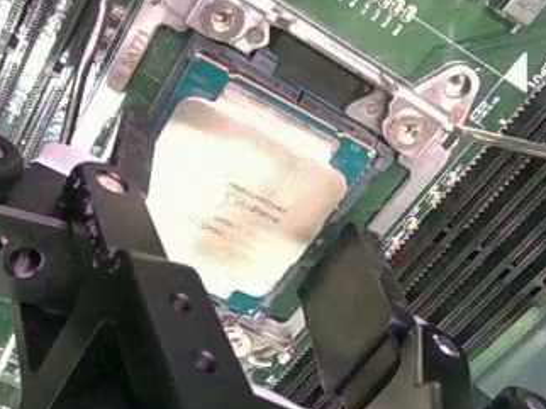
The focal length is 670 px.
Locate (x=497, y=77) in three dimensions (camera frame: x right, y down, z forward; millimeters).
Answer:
(48, -27, 151)

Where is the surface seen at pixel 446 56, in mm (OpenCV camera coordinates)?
(36, -31, 148)

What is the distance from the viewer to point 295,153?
0.148 meters

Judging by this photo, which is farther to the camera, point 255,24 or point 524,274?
point 524,274

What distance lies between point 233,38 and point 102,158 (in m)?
0.041

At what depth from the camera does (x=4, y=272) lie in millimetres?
100

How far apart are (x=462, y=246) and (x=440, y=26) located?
0.055 metres

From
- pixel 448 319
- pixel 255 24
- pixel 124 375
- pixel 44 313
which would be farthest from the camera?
pixel 448 319

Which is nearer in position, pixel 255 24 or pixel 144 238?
pixel 144 238

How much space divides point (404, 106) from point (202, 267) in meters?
0.059

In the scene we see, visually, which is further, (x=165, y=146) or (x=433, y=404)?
(x=165, y=146)

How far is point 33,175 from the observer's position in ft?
0.363

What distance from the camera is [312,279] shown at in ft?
0.519

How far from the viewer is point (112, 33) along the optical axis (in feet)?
0.456

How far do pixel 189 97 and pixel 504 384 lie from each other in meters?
0.116

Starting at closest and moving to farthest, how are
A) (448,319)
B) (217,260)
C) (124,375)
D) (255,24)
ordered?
(124,375)
(255,24)
(217,260)
(448,319)

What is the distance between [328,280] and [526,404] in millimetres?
49

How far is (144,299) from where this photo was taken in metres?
0.081

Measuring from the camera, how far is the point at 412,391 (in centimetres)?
10.5

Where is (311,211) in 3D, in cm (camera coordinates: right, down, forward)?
(0.8, 0.2, 15.5)

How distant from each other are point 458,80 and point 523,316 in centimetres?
6.9

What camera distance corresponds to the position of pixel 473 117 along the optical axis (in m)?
0.155

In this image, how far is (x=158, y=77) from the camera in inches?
5.67
